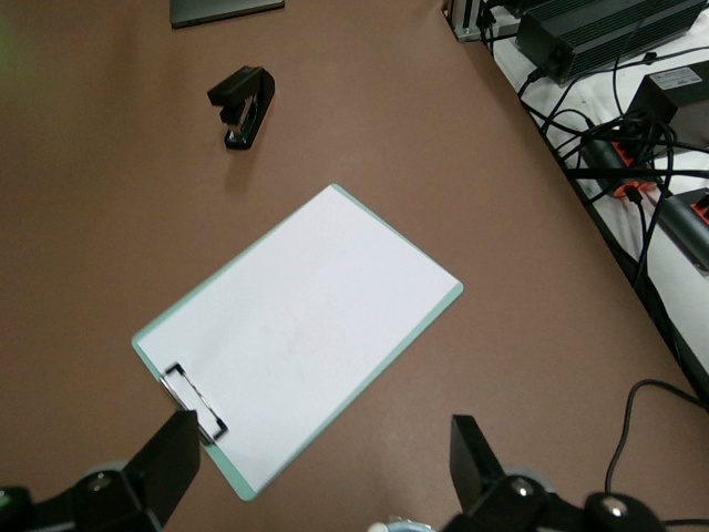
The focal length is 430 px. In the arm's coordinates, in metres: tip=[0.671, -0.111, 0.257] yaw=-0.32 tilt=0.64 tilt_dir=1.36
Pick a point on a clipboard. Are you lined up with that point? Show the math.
Clipboard: at (274, 344)
Going straight down, the gripper lands at: (368, 474)
Offset right in the picture ≈ -0.096 m
Offset up in the picture ≈ 0.128 m
Picture right, in the arm's axes = (cos(yaw), sin(yaw)) = (cos(-0.32), sin(-0.32)) = (0.949, -0.315)
Picture up, in the arm's axes = (-sin(yaw), cos(yaw)) = (0.315, 0.949)
Move = offset right × picture right + offset up × picture up = -0.096 × (0.949, -0.315) + 0.128 × (0.315, 0.949) = (-0.051, 0.152) m
Target = tip + move = (0.671, -0.111) + (-0.051, 0.152) = (0.620, 0.041) m
Distance to move = √((-0.051)² + 0.152²) = 0.160 m
Lined up (within 0.02 m)? 0.160 ≥ 0.02, so no
